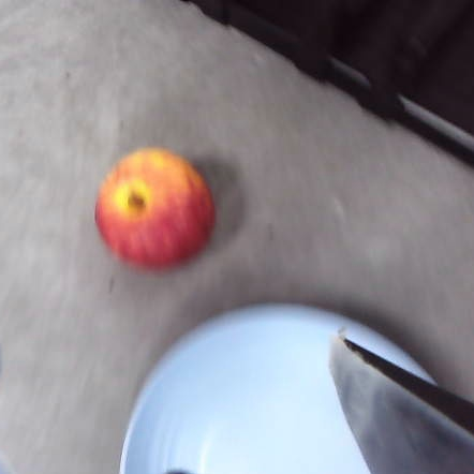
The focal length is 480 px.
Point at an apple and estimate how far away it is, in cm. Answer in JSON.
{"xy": [154, 208], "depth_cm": 28.6}
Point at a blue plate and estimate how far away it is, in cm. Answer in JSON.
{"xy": [270, 409], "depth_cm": 30.4}
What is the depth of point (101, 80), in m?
0.40
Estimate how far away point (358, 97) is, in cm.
31.4
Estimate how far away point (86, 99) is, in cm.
39.8
